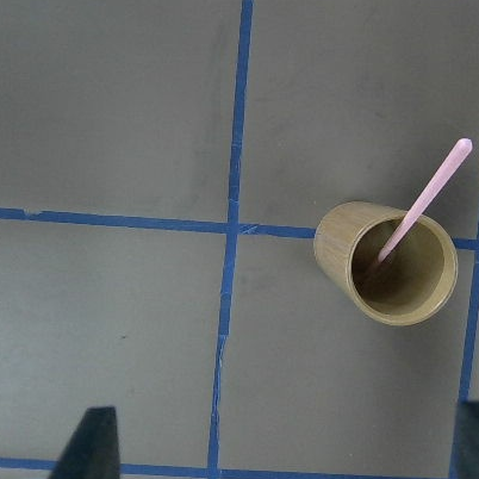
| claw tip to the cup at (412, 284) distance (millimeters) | 316 |
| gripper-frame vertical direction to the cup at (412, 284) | down |
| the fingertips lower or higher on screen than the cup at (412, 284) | lower |
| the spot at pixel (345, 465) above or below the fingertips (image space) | below |
